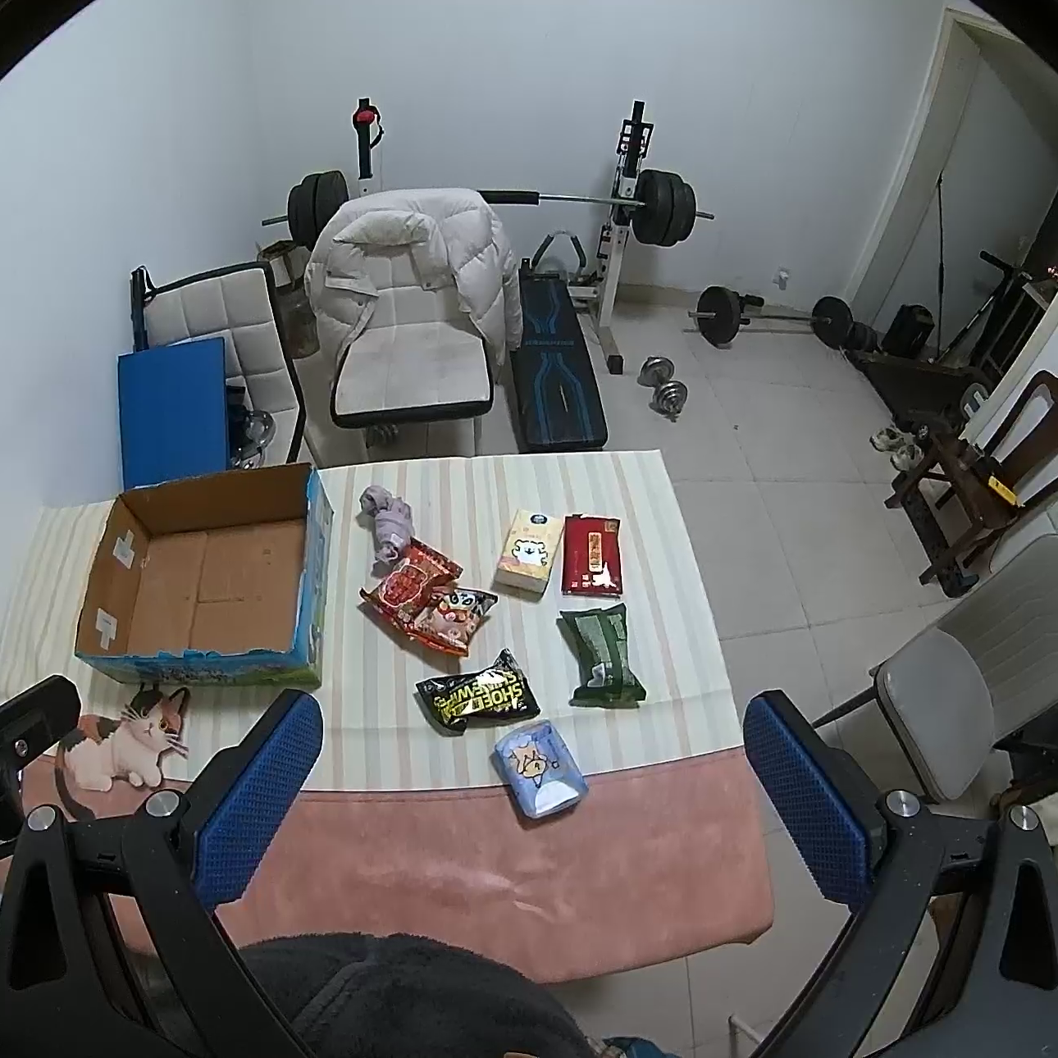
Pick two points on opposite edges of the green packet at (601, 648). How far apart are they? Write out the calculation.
Real span ≈ 11.2 cm
Edge pixels: (596, 609), (610, 705)
Span in the image = sqrt((610 - 596)^2 + (705 - 609)^2) = 97 px
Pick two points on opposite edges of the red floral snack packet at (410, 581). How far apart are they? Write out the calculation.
Real span ≈ 10.4 cm
Edge pixels: (380, 614), (439, 551)
Span in the image = sqrt((439 - 380)^2 + (614 - 551)^2) = 86 px
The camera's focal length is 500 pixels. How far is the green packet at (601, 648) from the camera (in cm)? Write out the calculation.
Distance from the camera = focal length * real span / span in the image = 500 * 11.2 / 97 = 57.7 cm
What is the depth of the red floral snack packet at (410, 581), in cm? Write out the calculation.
Distance from the camera = focal length * real span / span in the image = 500 * 10.4 / 86 = 60.5 cm
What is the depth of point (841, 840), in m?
0.066
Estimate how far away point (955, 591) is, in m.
1.441
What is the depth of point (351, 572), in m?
0.612
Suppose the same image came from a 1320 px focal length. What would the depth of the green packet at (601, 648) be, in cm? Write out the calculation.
Distance from the camera = focal length * real span / span in the image = 1320 * 11.2 / 97 = 152.4 cm
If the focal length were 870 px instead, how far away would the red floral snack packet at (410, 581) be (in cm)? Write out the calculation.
Distance from the camera = focal length * real span / span in the image = 870 * 10.4 / 86 = 105.2 cm
